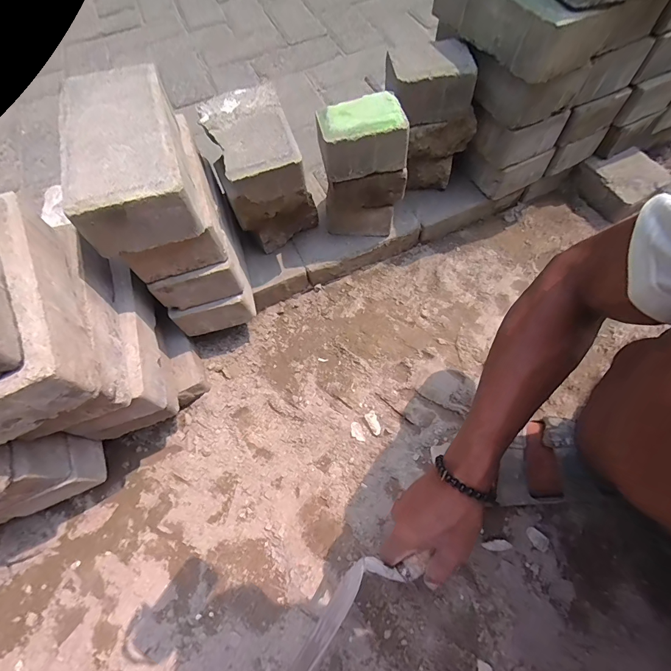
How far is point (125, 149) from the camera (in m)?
0.346
